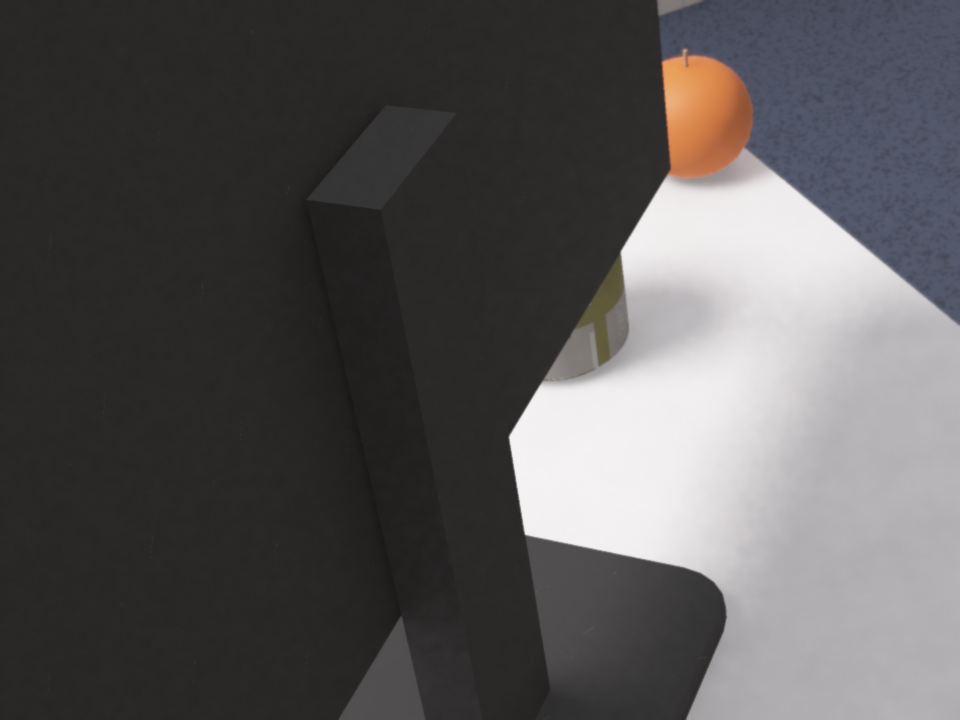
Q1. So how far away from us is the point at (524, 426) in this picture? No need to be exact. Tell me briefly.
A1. It's 88cm away.

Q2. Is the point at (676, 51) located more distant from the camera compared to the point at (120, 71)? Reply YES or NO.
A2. YES.

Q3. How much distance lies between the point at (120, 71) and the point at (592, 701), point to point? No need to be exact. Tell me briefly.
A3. Approximately 37cm.

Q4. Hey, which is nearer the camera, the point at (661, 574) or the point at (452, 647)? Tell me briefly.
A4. That would be the point at (452, 647).

